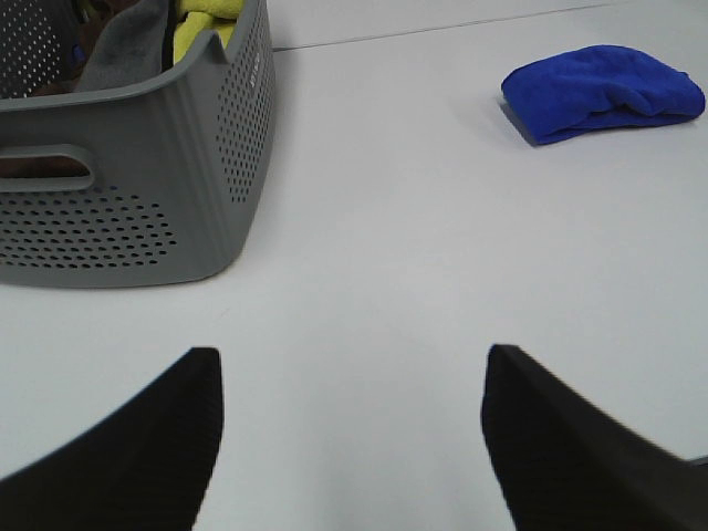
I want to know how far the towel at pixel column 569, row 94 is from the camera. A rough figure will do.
53 cm.
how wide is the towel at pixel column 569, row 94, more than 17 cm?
No.
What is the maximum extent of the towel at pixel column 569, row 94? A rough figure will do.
18 cm.
